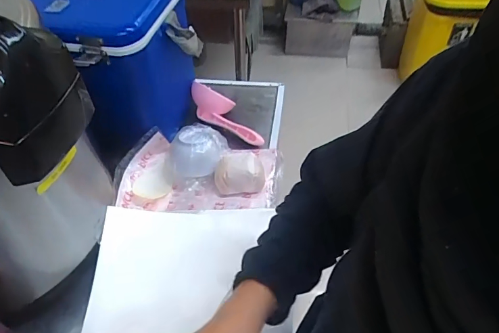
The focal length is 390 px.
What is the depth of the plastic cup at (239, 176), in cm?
66.4
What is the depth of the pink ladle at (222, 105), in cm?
77.6
